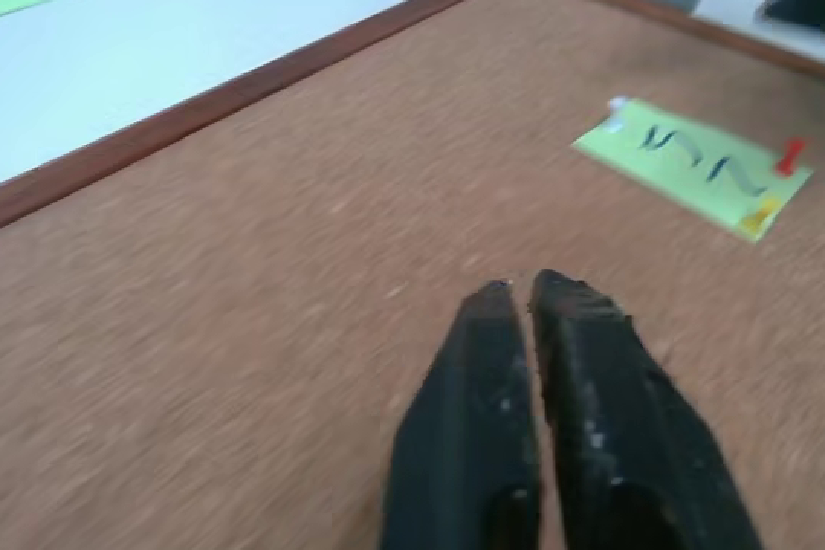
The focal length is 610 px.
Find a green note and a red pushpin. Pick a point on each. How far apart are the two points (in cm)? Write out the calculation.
Green note: pixel (714, 171), depth: about 22.8 cm
Red pushpin: pixel (786, 167), depth: about 23.4 cm
Offset across the image: about 3.1 cm
Depth offset = 23.4 - 22.8 = 0.6 cm
Distance = sqrt(offset across the image^2 + depth offset^2) = sqrt(3.1^2 + 0.6^2) = 3.2 cm
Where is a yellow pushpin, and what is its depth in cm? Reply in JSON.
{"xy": [750, 222], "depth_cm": 20.9}
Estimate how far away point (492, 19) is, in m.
0.311
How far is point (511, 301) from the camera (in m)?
0.090
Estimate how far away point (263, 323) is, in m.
0.164
